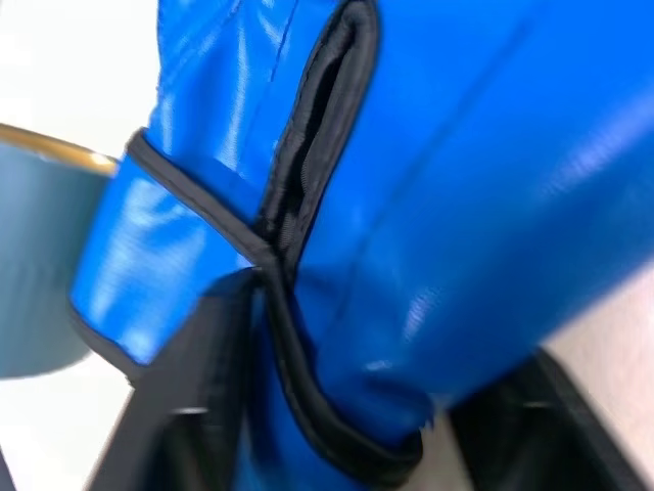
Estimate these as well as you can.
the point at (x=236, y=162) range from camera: 11 cm
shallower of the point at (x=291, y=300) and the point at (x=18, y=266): the point at (x=291, y=300)
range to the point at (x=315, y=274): 8 cm
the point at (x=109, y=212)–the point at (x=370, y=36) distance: 9 cm
